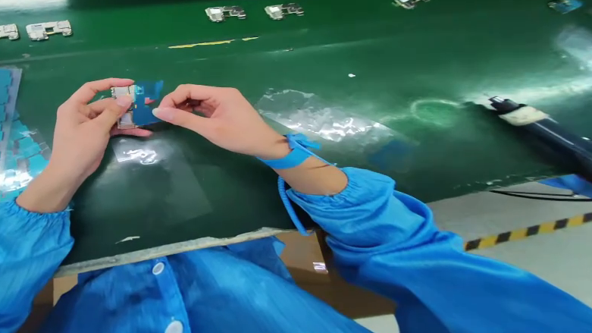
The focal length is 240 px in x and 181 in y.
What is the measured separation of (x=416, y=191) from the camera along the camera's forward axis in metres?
0.527

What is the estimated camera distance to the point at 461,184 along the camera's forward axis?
0.579 meters

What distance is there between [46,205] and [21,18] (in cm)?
38.5

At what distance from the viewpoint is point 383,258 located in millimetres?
373

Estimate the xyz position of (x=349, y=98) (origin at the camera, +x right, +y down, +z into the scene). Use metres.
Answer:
(0.084, -0.148, 0.474)

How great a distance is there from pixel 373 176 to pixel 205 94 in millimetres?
243

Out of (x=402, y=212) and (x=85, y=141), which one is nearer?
(x=85, y=141)

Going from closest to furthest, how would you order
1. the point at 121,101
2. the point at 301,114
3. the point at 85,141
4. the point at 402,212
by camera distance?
1. the point at 85,141
2. the point at 121,101
3. the point at 402,212
4. the point at 301,114

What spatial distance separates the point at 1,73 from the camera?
0.162 meters

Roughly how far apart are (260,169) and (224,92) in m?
0.181

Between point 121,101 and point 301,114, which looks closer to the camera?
point 121,101

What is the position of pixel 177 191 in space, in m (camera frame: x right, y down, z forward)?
(-0.138, 0.053, 0.309)

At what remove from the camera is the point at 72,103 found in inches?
6.48

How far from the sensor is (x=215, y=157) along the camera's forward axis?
1.126 ft

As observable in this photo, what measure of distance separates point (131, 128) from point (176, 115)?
70mm

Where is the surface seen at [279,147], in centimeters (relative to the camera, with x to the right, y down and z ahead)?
(-1.2, -2.4, 27.5)

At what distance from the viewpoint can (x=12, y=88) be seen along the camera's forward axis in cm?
17.3

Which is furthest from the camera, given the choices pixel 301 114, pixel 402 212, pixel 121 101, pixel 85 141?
pixel 301 114

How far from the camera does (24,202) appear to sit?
15.2 centimetres

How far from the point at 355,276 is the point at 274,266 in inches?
7.13

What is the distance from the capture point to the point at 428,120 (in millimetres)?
547

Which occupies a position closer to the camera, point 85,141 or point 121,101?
point 85,141

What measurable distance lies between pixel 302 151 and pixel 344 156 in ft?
0.591
